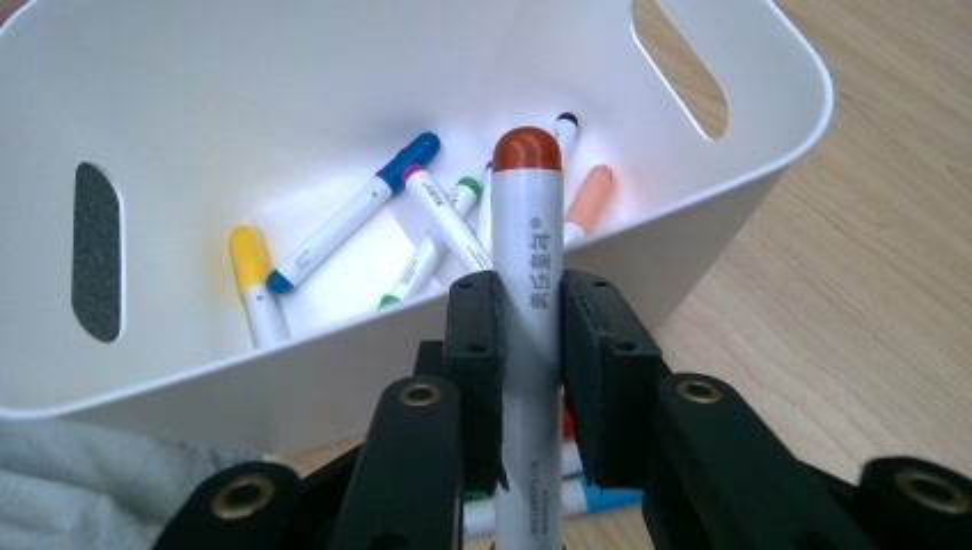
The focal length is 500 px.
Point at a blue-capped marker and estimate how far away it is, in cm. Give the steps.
Pixel: (386, 184)
Edges: (271, 290), (437, 135)
Size in pixels = sqrt((437 - 271)**2 + (290 - 135)**2) = 227 px
Actual size ~ 13.4 cm
Distance from the camera = focal length * actual size / size in pixels = 500 * 13.4 / 227 = 29.5 cm
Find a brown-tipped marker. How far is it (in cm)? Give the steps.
Pixel: (528, 150)
Edges: (496, 148), (558, 148)
Size in pixels = 558 - 496 = 62 px
Actual size ~ 1.3 cm
Distance from the camera = focal length * actual size / size in pixels = 500 * 1.3 / 62 = 10.5 cm
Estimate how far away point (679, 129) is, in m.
0.22
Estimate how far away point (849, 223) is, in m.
0.28
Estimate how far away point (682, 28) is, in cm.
20.0
